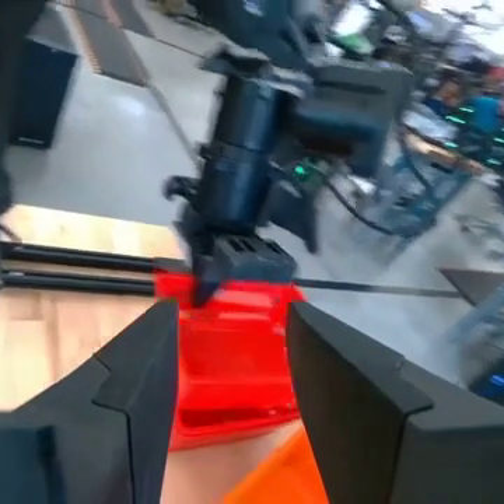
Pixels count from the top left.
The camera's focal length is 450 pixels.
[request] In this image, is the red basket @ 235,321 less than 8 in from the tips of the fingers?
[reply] no
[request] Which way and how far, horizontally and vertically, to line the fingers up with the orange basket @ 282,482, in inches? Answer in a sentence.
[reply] In the plane perpendicular to the gripper's axis, the tool must move to align with the orange basket @ 282,482 by 3.0 in right and 11.4 in down.
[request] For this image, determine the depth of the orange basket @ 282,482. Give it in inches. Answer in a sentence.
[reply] From the viewpoint of this photo, the orange basket @ 282,482 is 16.2 in away.
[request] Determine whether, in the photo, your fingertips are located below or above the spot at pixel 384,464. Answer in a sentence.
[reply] The fingertips appear above the spot at pixel 384,464 in the photo.
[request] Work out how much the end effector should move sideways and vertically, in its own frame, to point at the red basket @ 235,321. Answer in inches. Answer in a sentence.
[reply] The alignment correction needed for the red basket @ 235,321 in the end effector's frame is 1.5 in right and 6.9 in down.
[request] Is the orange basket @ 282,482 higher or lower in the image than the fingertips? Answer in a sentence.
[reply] In the image, the orange basket @ 282,482 appears lower than the fingertips.
